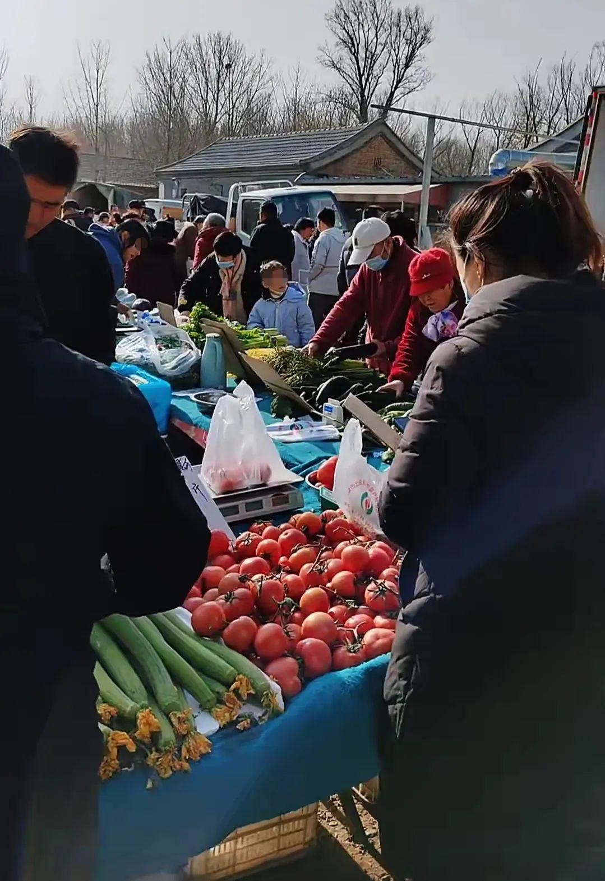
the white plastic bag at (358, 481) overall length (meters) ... 0.37
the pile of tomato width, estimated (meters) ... 0.61
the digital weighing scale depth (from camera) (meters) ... 3.73
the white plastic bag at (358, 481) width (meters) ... 0.17
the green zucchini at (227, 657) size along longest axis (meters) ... 0.36
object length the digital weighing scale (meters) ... 0.29
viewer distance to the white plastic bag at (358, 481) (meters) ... 3.52
